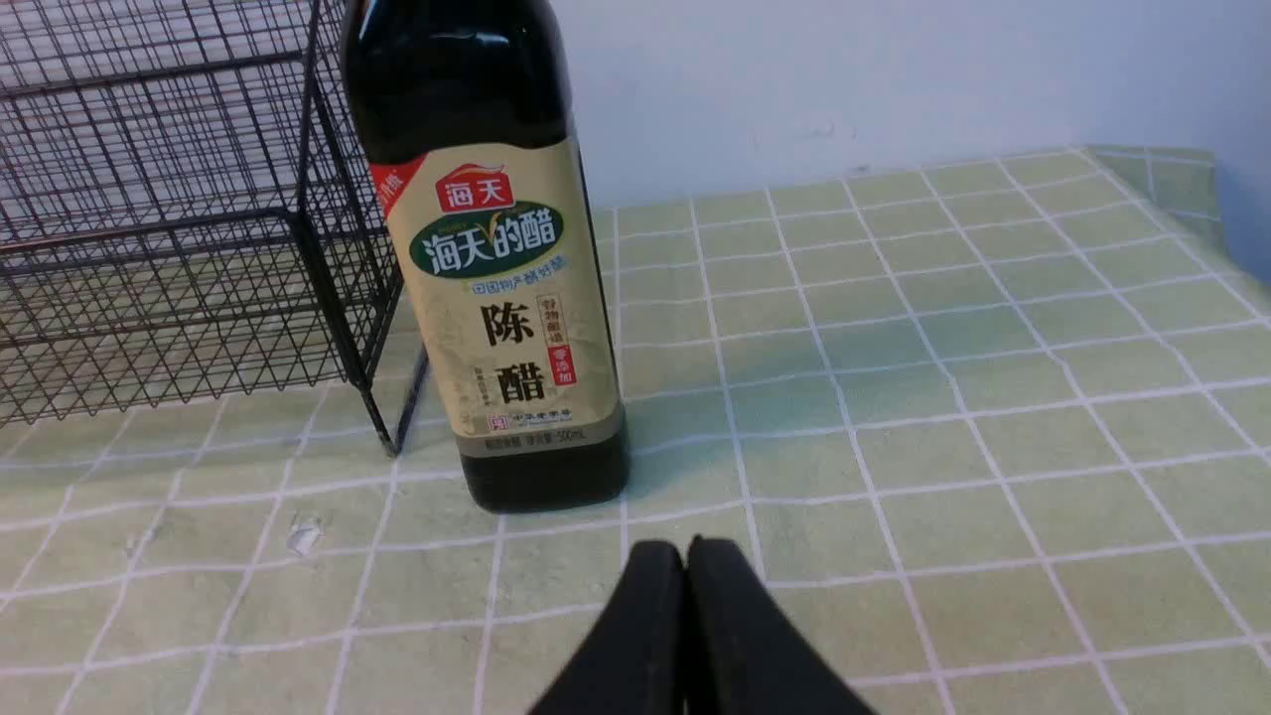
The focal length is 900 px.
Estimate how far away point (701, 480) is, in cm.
36.2
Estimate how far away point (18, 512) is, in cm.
39.1
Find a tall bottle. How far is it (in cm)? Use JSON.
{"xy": [457, 82], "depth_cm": 24.8}
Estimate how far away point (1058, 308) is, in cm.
43.7
